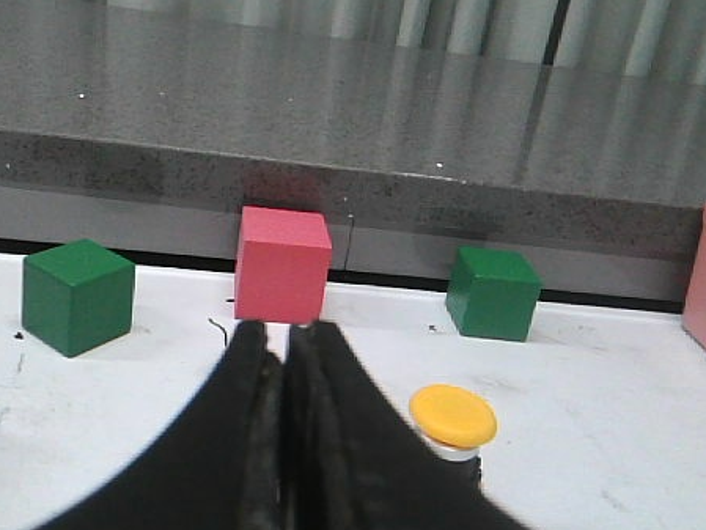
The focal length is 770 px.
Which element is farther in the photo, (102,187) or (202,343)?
(102,187)

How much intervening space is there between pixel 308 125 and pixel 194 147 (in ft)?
0.44

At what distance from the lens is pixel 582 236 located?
24.15 inches

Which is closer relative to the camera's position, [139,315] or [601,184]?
[139,315]

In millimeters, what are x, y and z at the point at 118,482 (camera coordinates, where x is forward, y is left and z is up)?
(73, 22, -20)

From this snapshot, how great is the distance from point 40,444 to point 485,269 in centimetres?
31.4

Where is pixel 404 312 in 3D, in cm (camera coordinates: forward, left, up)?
(58.0, -3.8, -3.5)

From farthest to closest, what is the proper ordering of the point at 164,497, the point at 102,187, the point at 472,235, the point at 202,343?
the point at 472,235, the point at 102,187, the point at 202,343, the point at 164,497

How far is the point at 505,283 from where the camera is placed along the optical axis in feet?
1.80

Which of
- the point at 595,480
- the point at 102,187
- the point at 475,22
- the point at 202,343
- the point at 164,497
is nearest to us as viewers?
the point at 164,497

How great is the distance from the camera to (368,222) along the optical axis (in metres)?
0.58

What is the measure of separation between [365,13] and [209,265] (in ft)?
2.26

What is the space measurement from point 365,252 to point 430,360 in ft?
0.36

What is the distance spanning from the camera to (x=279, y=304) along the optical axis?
1.720 feet

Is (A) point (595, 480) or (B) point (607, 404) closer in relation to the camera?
(A) point (595, 480)

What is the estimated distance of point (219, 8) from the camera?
1126mm

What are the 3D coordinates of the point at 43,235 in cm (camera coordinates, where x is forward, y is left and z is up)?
(55.9, 23.0, 2.2)

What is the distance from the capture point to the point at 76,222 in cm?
55.8

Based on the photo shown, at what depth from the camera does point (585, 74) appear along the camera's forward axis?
1165 mm

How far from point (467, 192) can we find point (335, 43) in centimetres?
57.0

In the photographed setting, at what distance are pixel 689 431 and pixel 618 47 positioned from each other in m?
0.87

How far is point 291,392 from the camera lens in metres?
0.11

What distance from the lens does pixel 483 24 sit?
1.19 m
